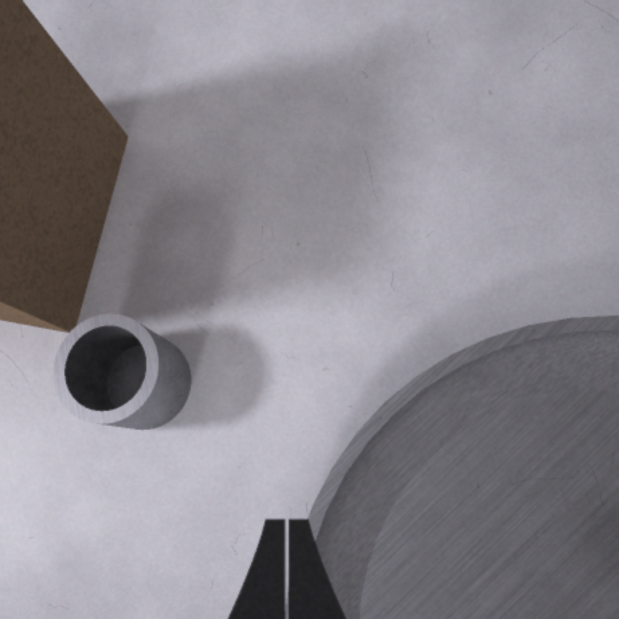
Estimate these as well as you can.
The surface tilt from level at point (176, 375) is 89°.
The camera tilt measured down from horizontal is 74°.
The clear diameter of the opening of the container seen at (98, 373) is 1.1 inches.
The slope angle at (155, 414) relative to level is 89°.
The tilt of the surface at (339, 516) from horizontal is 35°.
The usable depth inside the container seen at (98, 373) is 1.2 inches.
